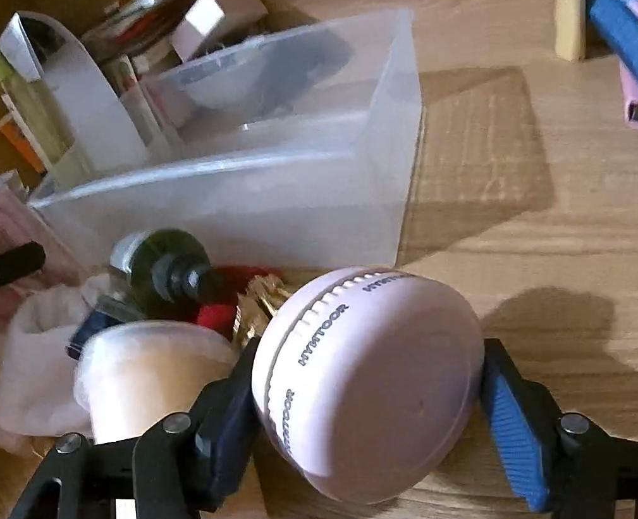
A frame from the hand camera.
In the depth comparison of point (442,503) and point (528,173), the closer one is point (442,503).
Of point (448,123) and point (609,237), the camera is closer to point (609,237).
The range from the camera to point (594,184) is 164 millimeters.
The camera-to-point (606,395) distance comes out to 105 millimeters.
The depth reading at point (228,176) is 154 millimeters.
